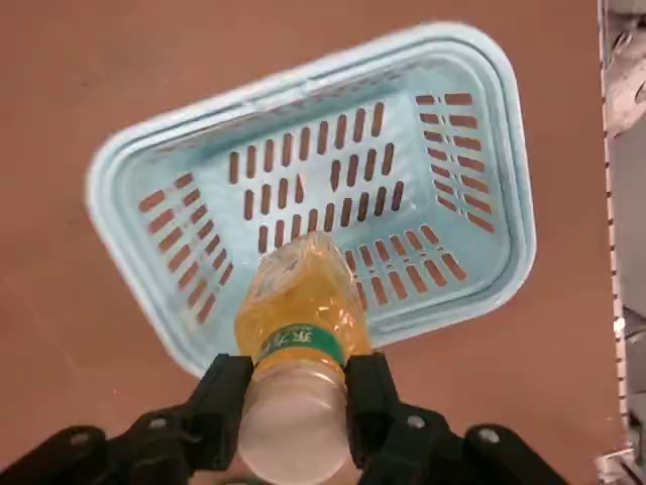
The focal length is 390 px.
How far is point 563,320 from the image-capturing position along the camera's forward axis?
1.853ft

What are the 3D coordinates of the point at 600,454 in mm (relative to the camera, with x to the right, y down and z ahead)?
(476, 360, 673)

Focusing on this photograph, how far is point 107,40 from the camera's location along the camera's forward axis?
1.323 ft

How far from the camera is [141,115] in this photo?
43.2 centimetres

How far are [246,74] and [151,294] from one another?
0.256 meters

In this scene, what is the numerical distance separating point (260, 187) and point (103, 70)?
20.6 cm

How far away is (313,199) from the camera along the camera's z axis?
1.563 feet

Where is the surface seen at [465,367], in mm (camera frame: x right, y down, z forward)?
(210, 182, 586)

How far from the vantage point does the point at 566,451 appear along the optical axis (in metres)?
0.665

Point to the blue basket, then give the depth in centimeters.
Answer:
(380, 212), 48.8 centimeters

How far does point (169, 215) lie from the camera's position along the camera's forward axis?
1.194ft

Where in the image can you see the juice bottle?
(303, 308)

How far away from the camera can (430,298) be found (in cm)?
35.4

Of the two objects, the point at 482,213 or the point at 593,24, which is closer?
the point at 482,213

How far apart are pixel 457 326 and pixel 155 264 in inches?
16.44

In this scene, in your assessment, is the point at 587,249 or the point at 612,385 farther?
the point at 612,385

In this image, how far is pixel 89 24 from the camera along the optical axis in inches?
15.65

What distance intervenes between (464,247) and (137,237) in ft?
0.980
